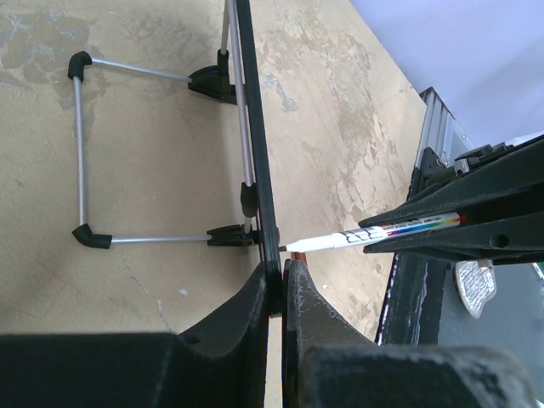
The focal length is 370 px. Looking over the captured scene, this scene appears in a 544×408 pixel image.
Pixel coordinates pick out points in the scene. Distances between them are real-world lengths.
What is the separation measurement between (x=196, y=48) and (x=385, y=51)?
1.502ft

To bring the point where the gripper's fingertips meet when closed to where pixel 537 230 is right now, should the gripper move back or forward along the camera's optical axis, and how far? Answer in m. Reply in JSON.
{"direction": "forward", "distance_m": 0.031}

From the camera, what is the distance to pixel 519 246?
0.186 meters

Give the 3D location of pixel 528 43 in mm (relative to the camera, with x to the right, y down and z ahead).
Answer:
(477, -299, 637)

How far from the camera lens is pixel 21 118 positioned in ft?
0.890

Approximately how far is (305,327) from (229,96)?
0.342 metres

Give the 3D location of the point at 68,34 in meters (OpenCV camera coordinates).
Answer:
(-0.166, -0.139, 0.313)

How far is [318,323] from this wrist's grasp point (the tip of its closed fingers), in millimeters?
64

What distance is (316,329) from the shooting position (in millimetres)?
80

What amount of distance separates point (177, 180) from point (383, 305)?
0.974ft

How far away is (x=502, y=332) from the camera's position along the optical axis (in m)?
0.622

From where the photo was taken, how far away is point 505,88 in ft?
2.326

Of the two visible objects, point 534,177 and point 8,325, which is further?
point 8,325

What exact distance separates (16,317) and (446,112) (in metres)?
0.826

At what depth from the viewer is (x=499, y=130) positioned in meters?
0.776

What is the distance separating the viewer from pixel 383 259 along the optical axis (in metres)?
0.482

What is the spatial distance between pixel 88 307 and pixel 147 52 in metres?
0.235

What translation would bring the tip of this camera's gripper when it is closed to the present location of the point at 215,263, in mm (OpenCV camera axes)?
(-54, 26, 179)

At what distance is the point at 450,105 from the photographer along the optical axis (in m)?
0.787

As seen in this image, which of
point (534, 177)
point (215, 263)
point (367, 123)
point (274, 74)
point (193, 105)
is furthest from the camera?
point (367, 123)

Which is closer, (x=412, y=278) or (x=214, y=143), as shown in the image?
(x=214, y=143)

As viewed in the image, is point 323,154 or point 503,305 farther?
point 503,305

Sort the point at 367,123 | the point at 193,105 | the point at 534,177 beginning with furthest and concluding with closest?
the point at 367,123 > the point at 193,105 > the point at 534,177

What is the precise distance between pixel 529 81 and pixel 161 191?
741 mm

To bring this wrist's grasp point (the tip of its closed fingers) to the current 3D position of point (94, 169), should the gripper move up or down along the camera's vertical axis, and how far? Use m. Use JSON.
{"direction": "up", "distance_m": 0.053}

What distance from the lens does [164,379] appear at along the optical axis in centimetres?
3.4

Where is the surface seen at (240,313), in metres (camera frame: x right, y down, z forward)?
(-0.008, 0.027, 0.092)
